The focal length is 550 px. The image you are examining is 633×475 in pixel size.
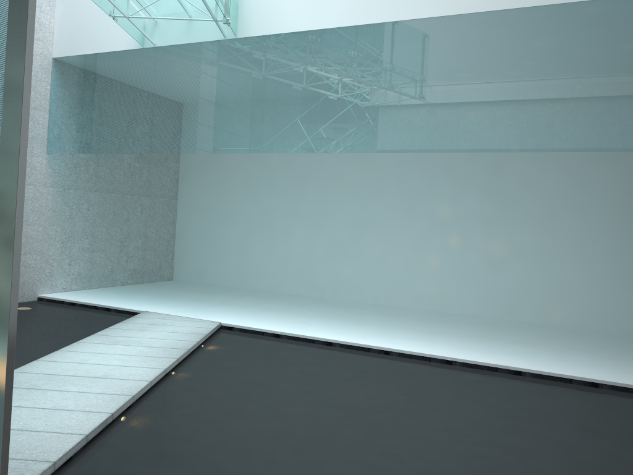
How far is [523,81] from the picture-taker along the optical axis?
13.3ft

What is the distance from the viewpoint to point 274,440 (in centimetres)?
256

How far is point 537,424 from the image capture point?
9.76ft

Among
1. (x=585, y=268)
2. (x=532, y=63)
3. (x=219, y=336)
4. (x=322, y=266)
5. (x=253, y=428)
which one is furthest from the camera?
(x=322, y=266)

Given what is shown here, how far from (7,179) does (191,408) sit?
1657 millimetres

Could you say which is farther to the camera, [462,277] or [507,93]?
[462,277]

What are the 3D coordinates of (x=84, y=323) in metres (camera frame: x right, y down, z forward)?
(-2.10, 0.95, 4.97)

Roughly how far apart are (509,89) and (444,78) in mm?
500

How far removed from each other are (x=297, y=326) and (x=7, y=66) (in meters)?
3.72

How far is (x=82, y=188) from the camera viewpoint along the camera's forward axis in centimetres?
658

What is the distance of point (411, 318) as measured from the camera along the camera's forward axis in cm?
592

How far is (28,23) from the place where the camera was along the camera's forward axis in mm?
1761

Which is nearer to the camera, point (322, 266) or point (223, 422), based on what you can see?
point (223, 422)

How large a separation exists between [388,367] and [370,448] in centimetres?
151

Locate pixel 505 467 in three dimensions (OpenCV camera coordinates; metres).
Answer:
(0.83, 1.09, 2.41)

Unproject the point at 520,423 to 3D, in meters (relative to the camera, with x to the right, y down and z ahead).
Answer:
(1.11, 1.11, 2.98)

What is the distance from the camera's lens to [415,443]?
8.58 feet

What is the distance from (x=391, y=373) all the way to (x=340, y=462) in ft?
5.06

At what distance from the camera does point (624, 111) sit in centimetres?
377

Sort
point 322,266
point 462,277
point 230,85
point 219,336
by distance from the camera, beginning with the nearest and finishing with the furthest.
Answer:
point 219,336
point 230,85
point 462,277
point 322,266

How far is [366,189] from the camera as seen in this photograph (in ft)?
22.8

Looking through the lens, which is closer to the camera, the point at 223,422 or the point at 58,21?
the point at 223,422

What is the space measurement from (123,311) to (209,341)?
1.50m
